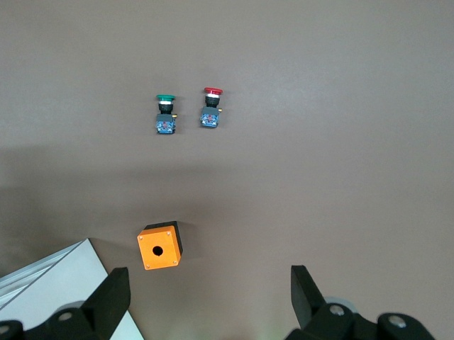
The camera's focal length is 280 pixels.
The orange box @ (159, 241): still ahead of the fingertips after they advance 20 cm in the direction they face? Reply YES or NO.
YES
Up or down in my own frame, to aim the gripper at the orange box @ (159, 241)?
Down
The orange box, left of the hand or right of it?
Left
